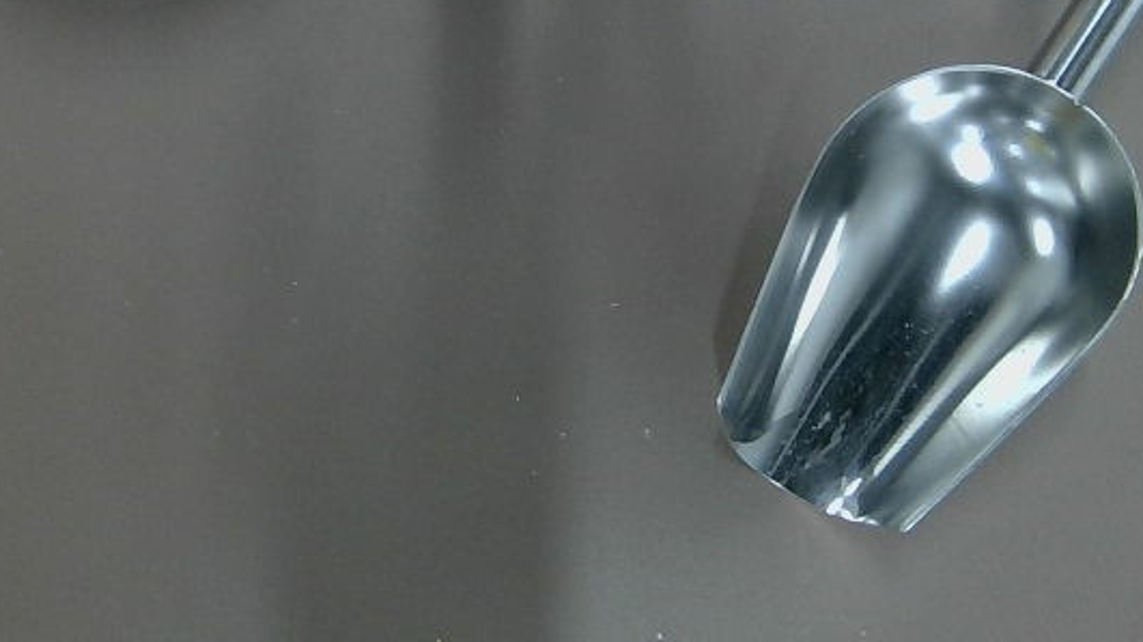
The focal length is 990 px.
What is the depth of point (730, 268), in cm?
32.9
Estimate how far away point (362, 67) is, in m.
0.336
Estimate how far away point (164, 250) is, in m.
0.330
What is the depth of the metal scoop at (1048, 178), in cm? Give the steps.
Actual span ≈ 8.1 cm
Opposite edges: (910, 80), (1142, 246)
Span in pixels = sqrt((1142 - 910)^2 + (246 - 80)^2) = 285 px
Distance from the camera = focal length * actual span / span in pixels = 990 * 8.1 / 285 = 28.1 cm
